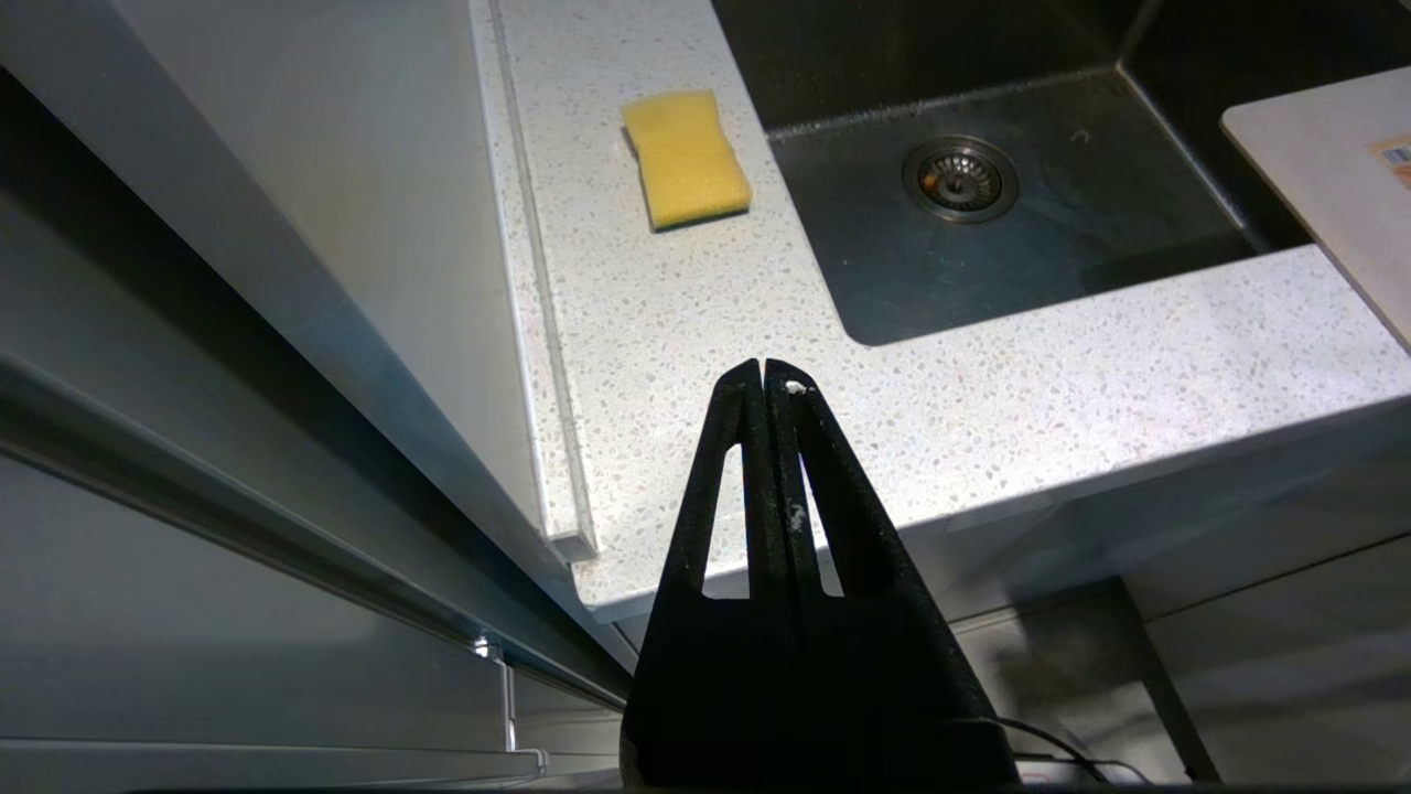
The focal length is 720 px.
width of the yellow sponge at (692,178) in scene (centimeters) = 5.4
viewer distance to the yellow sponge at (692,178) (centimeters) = 41.6
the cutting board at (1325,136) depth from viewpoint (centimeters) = 46.5
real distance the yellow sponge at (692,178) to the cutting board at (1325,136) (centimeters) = 41.7
